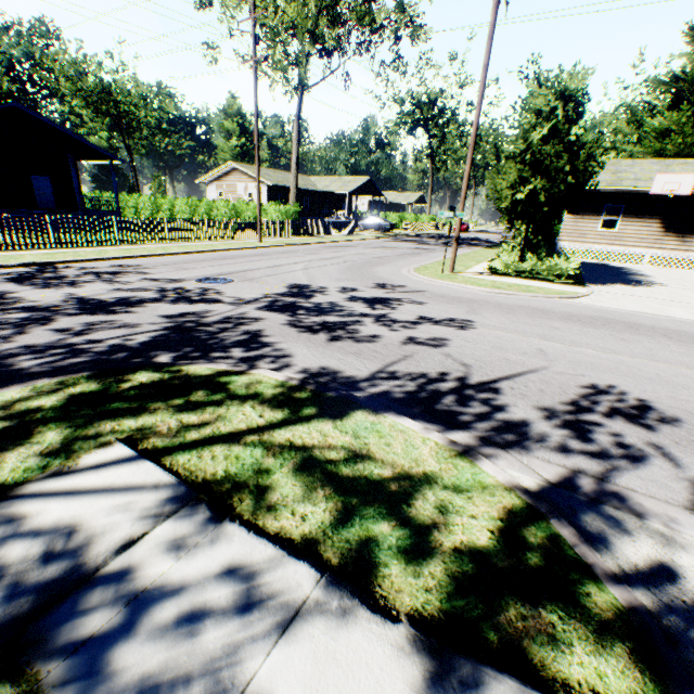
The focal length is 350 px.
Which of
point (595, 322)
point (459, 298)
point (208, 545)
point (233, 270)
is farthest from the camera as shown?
point (233, 270)

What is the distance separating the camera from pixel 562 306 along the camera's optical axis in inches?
394

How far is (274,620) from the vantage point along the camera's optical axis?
6.23ft

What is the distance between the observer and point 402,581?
2.14 meters

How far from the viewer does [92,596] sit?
1957 mm

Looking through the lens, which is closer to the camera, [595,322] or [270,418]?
[270,418]

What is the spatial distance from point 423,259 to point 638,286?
30.7 feet

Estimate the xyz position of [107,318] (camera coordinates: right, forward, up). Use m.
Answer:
(-4.58, 6.64, 0.55)

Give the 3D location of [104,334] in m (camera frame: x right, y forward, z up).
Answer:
(-4.09, 5.86, 0.21)

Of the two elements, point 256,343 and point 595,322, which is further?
point 595,322

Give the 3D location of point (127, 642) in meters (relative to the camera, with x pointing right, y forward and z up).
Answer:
(-1.12, 1.77, -1.51)

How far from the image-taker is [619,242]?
2231cm

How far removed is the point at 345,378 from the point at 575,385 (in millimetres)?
3400

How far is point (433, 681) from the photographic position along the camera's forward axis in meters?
1.69

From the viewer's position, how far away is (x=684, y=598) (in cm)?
221

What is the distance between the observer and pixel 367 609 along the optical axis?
1.98 meters

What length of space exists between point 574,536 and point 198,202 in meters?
34.4

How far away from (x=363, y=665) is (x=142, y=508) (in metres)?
1.82

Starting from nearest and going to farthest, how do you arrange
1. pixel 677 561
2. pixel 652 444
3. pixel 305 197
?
pixel 677 561 < pixel 652 444 < pixel 305 197

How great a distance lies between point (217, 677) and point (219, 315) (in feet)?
20.9

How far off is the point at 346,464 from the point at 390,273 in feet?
37.1

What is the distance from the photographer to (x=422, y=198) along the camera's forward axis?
79188 mm

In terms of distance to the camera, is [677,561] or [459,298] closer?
[677,561]
